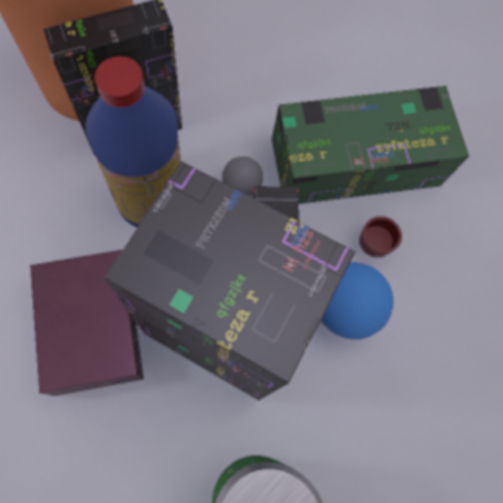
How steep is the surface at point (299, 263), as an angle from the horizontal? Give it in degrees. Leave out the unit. 0
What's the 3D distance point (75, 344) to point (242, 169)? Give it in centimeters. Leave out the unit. 21
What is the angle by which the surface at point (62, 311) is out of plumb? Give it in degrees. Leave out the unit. 90
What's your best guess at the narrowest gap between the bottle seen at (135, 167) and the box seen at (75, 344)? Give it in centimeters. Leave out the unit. 4
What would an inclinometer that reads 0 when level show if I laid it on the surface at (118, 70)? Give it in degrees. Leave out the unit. 0
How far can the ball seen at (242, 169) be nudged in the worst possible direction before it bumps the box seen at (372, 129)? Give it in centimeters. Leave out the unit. 2
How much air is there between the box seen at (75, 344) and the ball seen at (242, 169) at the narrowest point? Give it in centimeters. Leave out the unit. 12
